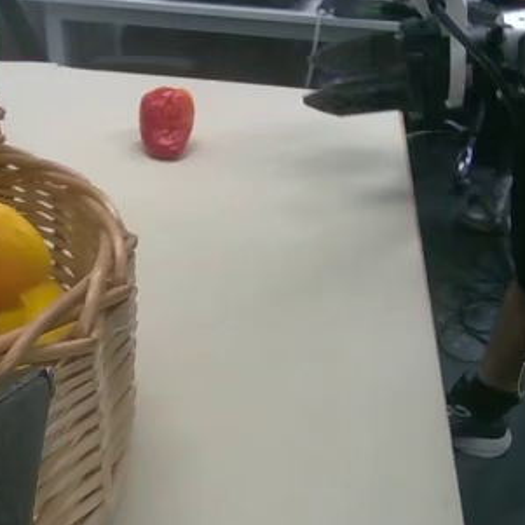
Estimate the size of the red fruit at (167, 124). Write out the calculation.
Physical span ≈ 5.7 cm
Edge pixels: (167, 88), (167, 159)
Span in pixels = 159 − 88 = 71 px
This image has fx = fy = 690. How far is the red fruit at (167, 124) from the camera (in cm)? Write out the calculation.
Distance = focal length × physical span ÷ span in pixels = 690 × 5.7 ÷ 71 = 55.4 cm
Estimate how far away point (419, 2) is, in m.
0.493
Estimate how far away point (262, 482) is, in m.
0.285
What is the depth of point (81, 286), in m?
0.195
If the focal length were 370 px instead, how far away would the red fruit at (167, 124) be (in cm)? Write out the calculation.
Distance = focal length × physical span ÷ span in pixels = 370 × 5.7 ÷ 71 = 29.7 cm
